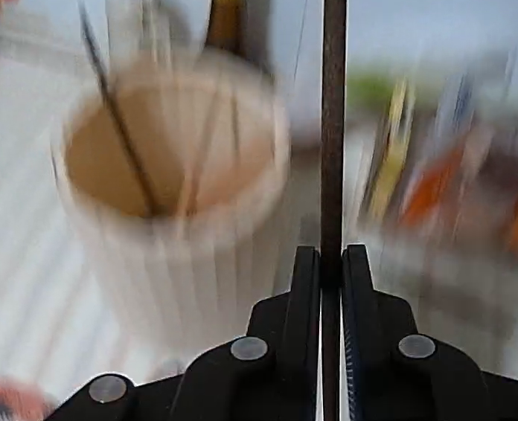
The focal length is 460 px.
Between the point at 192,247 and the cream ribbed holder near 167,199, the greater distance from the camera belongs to the cream ribbed holder near 167,199.
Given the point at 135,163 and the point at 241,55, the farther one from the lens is the point at 241,55.
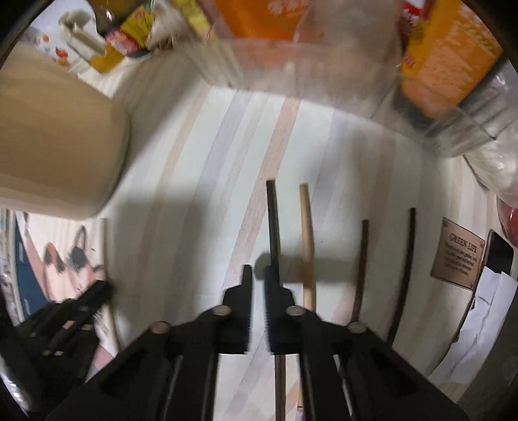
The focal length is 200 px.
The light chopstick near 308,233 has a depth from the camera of 12.7 centimetres.
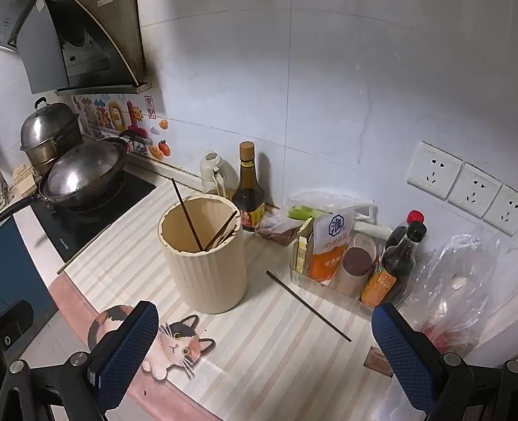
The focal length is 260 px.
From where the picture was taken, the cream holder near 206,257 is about 38.3 centimetres away.
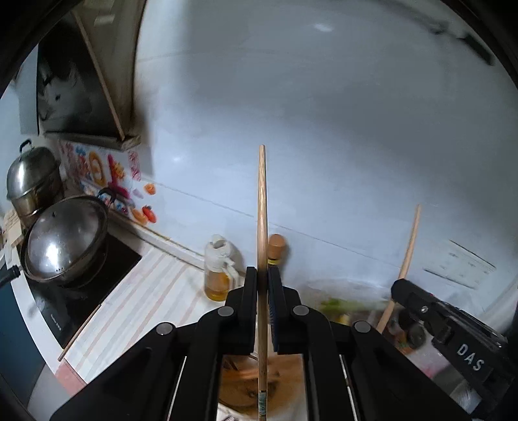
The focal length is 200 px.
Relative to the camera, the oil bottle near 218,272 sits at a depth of 39.9 centimetres.
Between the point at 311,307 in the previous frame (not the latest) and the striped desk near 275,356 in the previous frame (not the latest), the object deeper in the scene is the point at 311,307 in the previous frame (not the latest).
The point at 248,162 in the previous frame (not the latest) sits 56.0 centimetres from the camera.
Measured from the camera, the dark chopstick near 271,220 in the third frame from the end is 13.2 centimetres away.
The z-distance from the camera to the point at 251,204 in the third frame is 61.9 centimetres.
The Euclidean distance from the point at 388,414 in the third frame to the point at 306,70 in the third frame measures 65.8 centimetres.
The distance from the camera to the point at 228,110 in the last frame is 28.1 centimetres.
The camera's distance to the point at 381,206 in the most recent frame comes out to 28.7 centimetres.
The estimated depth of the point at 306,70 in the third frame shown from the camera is 41.9 centimetres.
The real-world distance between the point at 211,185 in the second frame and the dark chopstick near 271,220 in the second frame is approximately 5.1 centimetres.
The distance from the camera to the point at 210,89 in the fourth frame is 26.7 centimetres.
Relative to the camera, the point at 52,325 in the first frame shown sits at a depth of 39.8 centimetres.
